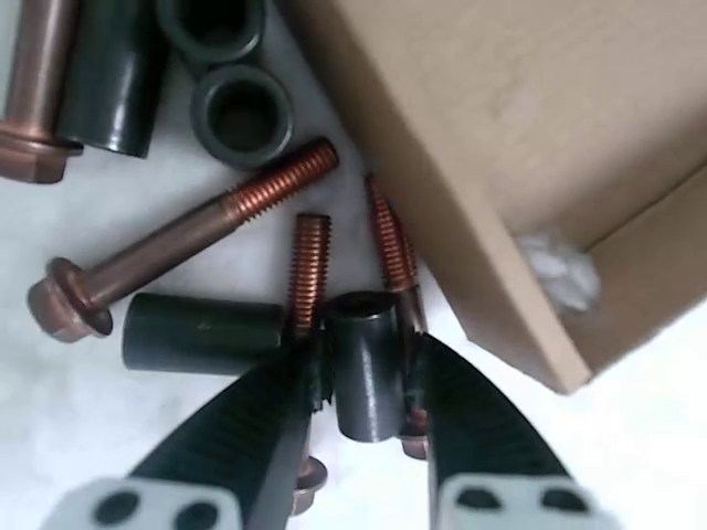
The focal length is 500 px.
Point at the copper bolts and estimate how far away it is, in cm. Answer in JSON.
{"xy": [178, 248], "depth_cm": 10.5}
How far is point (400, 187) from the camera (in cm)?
10.0
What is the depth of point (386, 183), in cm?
11.1
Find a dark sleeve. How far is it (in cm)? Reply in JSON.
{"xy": [367, 387], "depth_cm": 11.4}
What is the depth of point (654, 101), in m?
0.13
